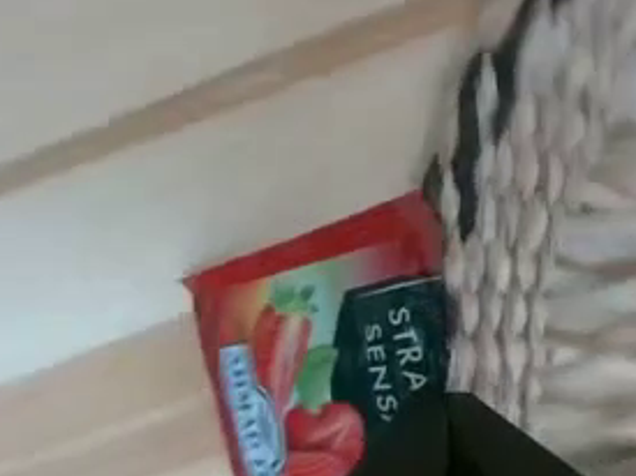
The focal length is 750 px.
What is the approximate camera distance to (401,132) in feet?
0.492

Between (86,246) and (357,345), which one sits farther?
(86,246)

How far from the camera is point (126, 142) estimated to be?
0.154m

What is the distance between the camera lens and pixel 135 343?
0.168 m

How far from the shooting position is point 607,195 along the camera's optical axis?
148 millimetres

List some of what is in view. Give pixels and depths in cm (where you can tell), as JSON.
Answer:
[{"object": "red tea sachet", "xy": [311, 389], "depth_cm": 13.9}, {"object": "dark green band", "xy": [403, 359]}]

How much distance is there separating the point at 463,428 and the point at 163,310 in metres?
0.092

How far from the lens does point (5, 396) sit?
17.3 centimetres

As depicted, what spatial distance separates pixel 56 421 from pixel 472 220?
0.105 meters

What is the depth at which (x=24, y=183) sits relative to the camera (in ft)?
0.519

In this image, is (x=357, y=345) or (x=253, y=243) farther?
(x=253, y=243)

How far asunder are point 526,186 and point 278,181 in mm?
50

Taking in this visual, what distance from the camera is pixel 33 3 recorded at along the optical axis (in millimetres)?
148

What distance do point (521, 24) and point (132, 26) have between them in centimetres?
7.4

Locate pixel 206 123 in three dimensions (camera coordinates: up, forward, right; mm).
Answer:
(22, 153, -22)

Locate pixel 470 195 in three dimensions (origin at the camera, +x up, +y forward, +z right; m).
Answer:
(0.008, 0.150, 0.031)

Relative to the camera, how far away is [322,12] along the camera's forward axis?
145 millimetres
